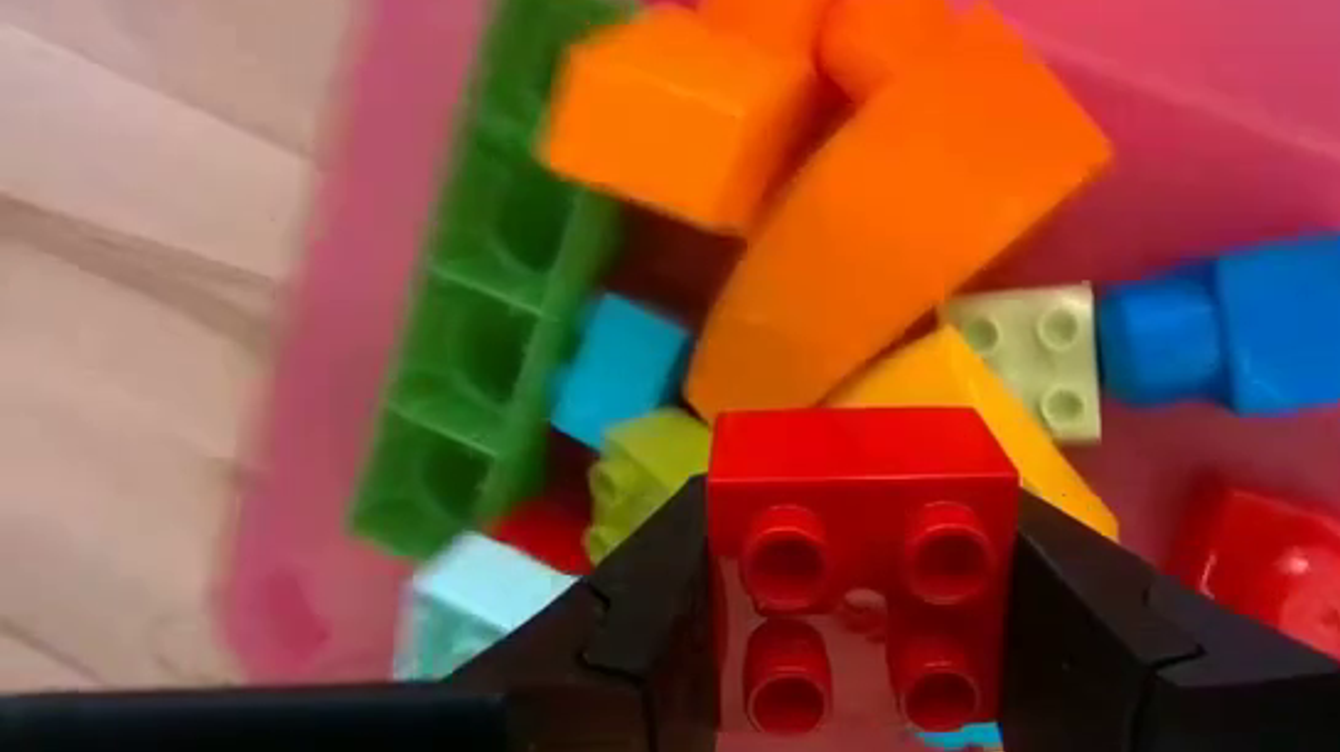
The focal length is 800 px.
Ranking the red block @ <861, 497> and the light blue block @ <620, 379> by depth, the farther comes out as the light blue block.
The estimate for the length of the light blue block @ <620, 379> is 3.1 cm.
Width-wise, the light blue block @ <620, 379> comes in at 2.2 cm.
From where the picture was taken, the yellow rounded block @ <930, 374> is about 15.6 cm away.
